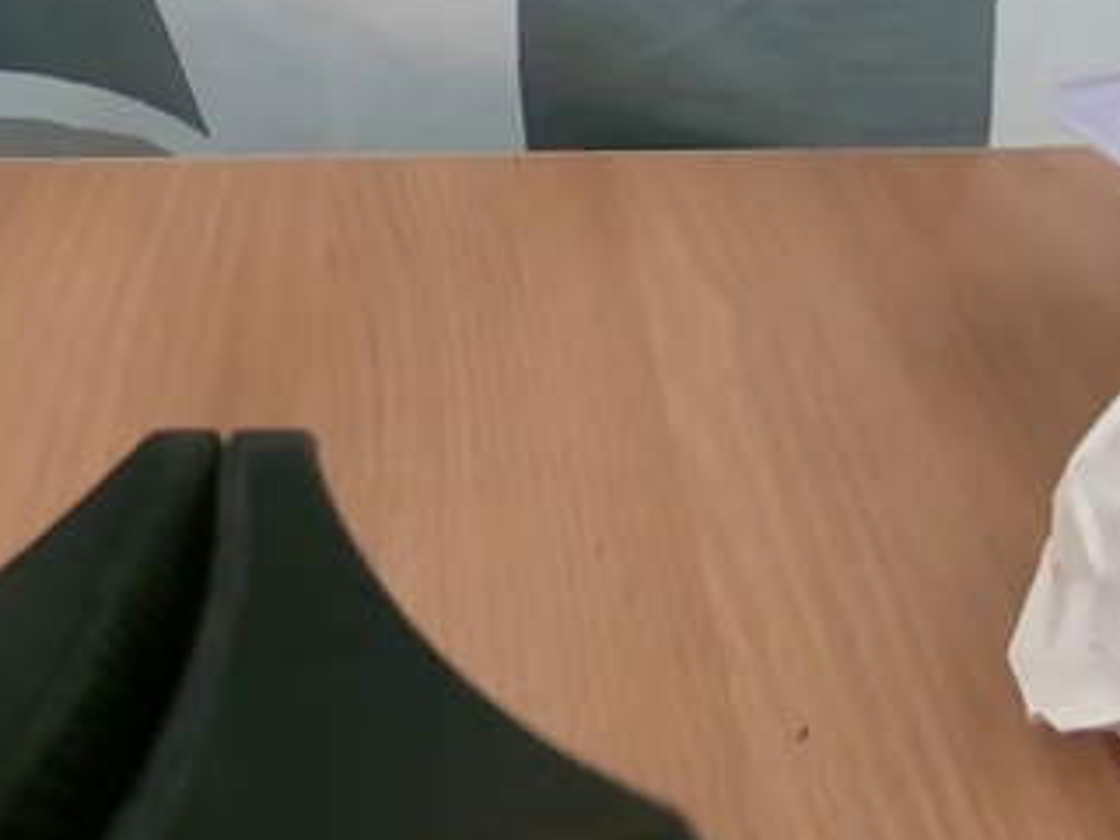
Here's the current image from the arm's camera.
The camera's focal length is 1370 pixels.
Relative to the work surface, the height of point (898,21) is 38 millimeters.
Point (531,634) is 0 millimeters above the work surface.
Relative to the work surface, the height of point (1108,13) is 40 millimeters.
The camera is 222 millimeters above the work surface.
